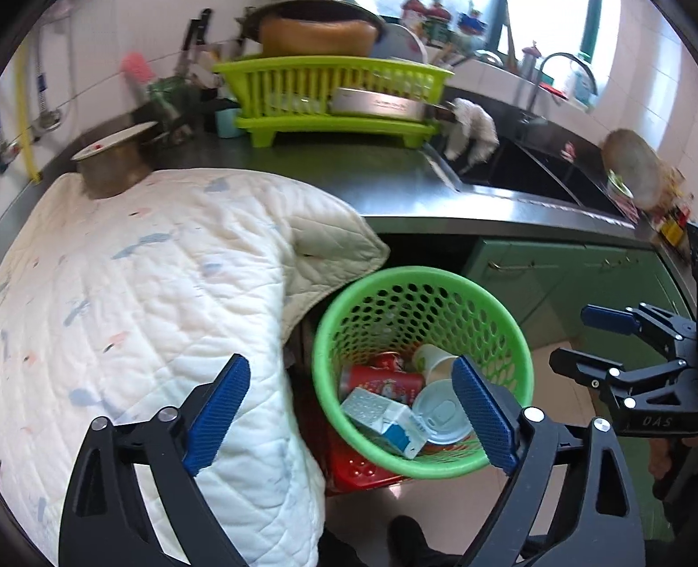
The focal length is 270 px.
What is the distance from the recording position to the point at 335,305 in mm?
319

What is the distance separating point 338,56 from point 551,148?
0.904 m

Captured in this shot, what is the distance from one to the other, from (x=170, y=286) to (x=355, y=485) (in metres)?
0.432

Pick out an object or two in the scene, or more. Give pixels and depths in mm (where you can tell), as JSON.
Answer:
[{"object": "paper cup", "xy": [433, 361], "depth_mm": 374}, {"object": "rag", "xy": [473, 130], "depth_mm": 407}, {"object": "pull-tab lid", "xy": [439, 413], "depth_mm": 346}, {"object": "red can", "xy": [382, 383], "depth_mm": 369}, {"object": "white quilted cloth", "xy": [148, 297], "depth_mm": 221}, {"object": "metal pot", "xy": [113, 166]}]

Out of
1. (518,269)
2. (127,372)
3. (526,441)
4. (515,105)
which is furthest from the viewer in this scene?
(515,105)

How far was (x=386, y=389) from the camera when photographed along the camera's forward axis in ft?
1.196

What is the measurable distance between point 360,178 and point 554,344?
1.247 metres

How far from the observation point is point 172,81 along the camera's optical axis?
38.2 cm

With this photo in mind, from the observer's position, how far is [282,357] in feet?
0.831

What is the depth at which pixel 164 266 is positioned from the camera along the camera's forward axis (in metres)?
0.247

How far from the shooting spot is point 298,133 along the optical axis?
506mm

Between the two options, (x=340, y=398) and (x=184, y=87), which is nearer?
(x=340, y=398)

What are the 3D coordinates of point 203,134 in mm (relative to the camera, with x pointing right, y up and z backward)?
(-349, 355, -516)

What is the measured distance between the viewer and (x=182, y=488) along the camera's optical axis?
0.139ft

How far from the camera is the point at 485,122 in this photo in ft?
1.280

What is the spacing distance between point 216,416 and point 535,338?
1101 mm

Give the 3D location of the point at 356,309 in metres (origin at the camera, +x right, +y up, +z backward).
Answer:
(0.010, -0.035, -0.358)
